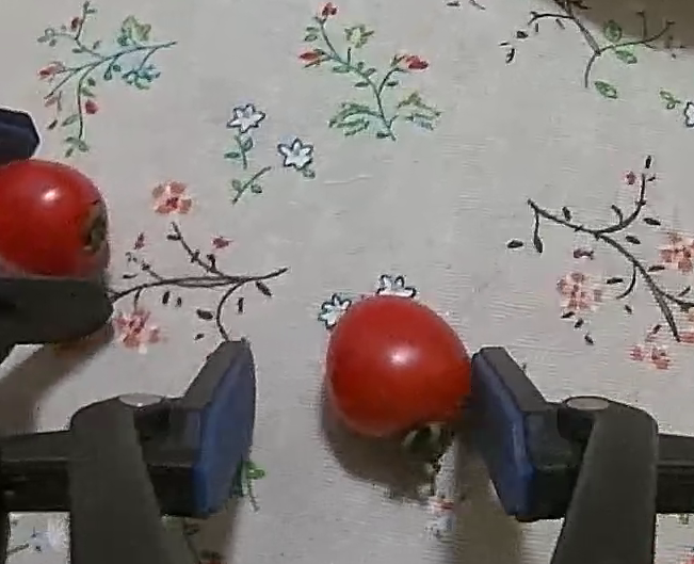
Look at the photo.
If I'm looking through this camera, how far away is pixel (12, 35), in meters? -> 0.23 m.
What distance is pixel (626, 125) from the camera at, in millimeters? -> 198 mm.
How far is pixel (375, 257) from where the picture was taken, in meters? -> 0.19 m.
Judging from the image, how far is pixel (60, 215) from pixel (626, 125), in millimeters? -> 144 mm.
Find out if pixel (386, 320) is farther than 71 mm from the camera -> Yep.
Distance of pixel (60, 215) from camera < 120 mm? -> Nope.
